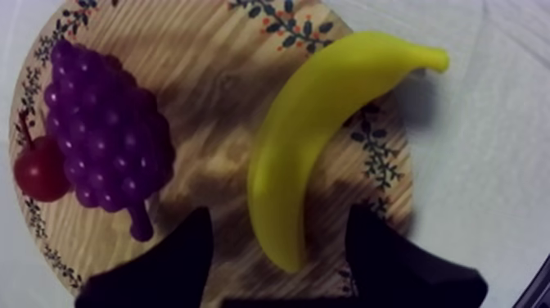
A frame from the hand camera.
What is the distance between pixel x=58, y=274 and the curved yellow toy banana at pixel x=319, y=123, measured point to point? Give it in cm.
~28.4 centimeters
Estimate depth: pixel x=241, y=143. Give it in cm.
It's roughly 20.3 centimeters from the lens.
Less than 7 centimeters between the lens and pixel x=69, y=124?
no
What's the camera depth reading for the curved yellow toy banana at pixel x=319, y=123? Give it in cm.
The camera is 16.1 centimeters from the curved yellow toy banana at pixel x=319, y=123.
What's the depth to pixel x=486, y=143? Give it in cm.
Around 18.1 centimeters.
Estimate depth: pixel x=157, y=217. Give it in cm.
Its depth is about 22.2 centimeters.
